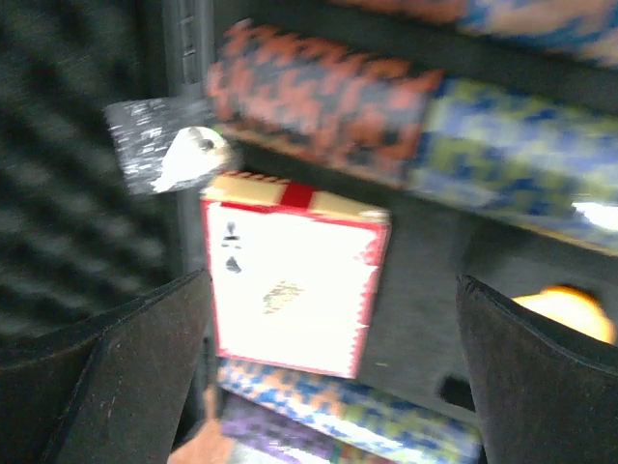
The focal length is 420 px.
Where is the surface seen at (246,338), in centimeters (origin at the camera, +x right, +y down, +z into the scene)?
(-2.9, 5.0, 19.9)

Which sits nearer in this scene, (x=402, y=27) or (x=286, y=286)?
(x=402, y=27)

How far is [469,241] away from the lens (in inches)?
5.68

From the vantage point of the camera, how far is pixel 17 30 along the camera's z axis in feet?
0.44

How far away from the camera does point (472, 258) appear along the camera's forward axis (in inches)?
5.81

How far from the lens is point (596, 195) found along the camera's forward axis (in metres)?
0.10

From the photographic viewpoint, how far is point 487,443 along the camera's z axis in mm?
110

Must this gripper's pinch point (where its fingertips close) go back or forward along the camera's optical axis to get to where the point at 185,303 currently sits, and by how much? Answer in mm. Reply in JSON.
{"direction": "back", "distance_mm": 20}

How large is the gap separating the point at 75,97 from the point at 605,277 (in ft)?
0.63

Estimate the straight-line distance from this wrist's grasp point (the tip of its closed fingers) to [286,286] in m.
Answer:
0.03

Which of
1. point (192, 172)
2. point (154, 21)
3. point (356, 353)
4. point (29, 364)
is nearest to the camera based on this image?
point (29, 364)

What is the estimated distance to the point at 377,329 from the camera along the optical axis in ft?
0.61

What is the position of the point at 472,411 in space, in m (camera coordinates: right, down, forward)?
(0.078, 0.085, 0.192)

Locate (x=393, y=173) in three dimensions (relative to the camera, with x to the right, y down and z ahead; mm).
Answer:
(26, -18, 126)

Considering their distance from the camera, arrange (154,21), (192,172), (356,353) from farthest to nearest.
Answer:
(356,353) → (192,172) → (154,21)

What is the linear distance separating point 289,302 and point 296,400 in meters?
0.07

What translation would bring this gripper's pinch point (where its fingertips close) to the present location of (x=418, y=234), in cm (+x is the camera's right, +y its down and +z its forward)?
(3.3, -1.7, 0.2)

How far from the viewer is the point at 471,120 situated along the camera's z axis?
11.1 centimetres

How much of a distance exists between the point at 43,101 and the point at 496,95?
0.479 feet

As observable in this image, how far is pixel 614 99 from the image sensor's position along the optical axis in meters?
0.10

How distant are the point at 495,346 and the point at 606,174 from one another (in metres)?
0.05

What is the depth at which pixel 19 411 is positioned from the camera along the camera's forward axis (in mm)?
67

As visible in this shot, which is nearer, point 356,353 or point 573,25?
point 573,25

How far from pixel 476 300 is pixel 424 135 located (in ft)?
0.17

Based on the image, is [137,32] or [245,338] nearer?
[137,32]

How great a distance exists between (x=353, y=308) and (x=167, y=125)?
100 millimetres

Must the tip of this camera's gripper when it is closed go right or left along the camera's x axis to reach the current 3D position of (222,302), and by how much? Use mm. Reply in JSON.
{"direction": "left", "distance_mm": 45}
